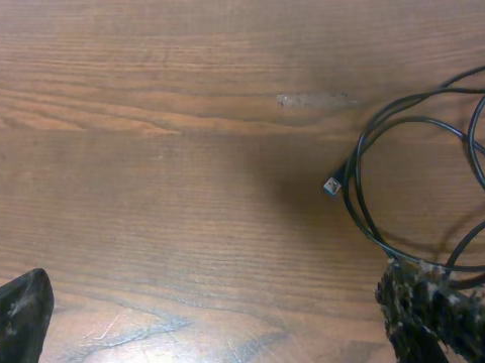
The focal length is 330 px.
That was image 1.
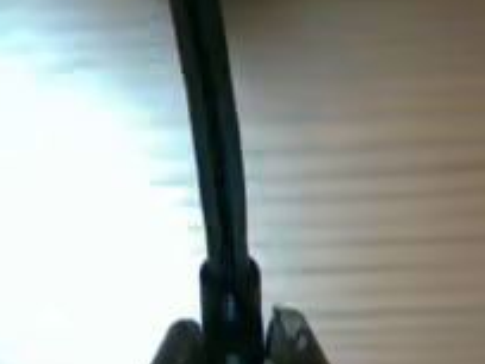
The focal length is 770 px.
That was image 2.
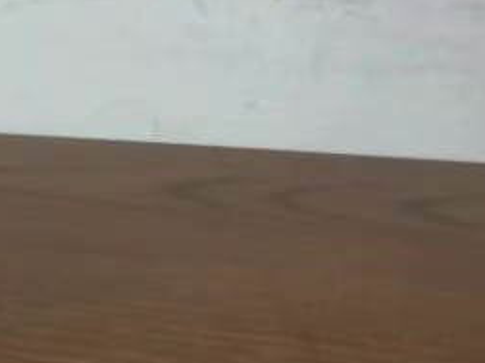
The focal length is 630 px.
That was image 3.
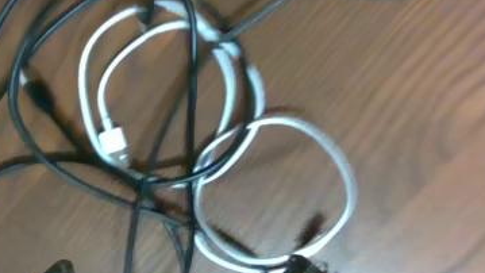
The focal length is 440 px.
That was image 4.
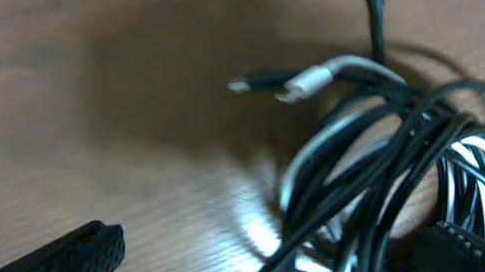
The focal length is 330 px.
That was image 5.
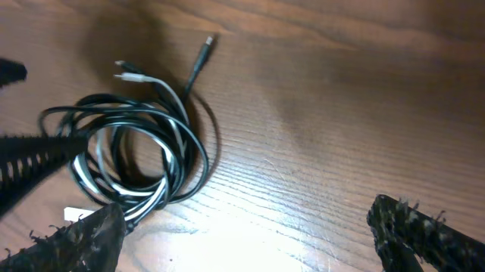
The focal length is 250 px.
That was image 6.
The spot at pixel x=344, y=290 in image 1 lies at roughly 292 millimeters from the camera.
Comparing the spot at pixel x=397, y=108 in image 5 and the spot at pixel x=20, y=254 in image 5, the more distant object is the spot at pixel x=20, y=254 in image 5.
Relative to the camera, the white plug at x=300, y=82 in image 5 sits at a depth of 147 millimeters.
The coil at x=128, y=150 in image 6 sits 248 millimeters from the camera.
